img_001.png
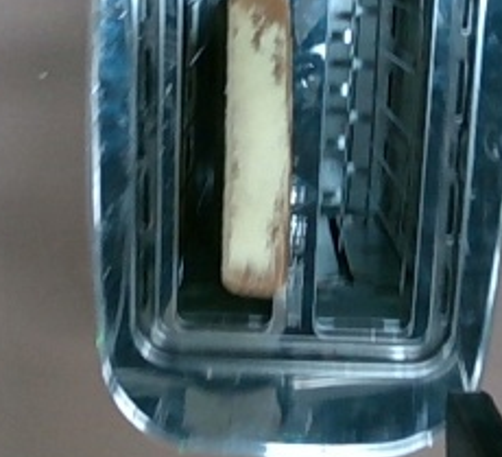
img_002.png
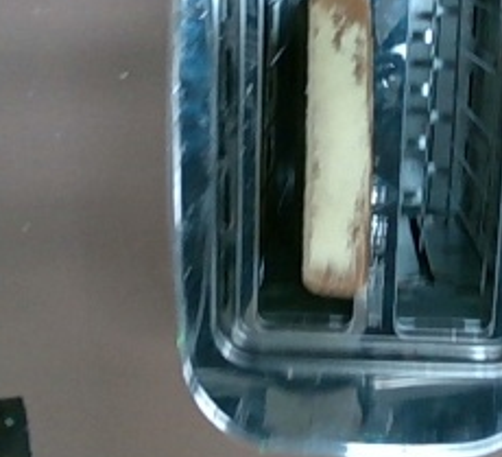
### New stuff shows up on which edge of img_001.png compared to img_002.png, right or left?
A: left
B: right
B

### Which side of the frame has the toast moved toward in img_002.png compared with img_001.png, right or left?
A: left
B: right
B

